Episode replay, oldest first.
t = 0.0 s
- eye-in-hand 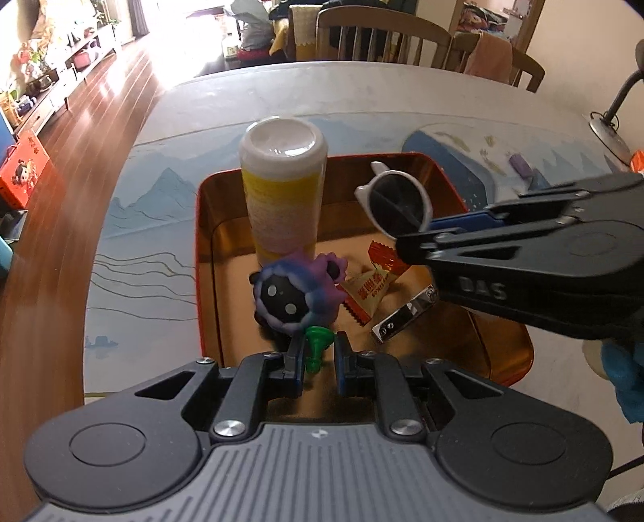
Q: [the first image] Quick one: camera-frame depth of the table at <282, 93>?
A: Close to 14.7 in.
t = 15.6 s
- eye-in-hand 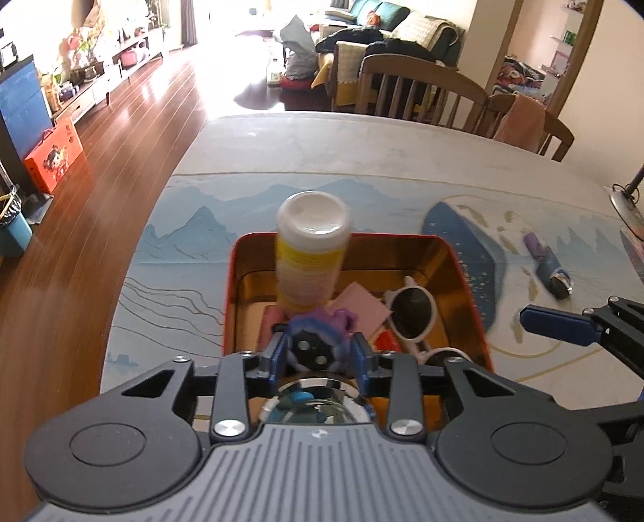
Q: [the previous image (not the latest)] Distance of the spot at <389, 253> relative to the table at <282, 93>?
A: 12.0 in
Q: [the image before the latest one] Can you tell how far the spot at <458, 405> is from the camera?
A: The spot at <458, 405> sits about 2.5 in away.
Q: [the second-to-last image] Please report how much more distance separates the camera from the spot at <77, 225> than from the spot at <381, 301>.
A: 37.5 in more distance.
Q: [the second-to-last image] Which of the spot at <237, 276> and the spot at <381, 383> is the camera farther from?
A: The spot at <237, 276>, by depth.
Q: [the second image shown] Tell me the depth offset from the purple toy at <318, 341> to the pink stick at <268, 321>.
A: The pink stick at <268, 321> sits 1.4 in further back.
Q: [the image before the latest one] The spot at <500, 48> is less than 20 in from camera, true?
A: no
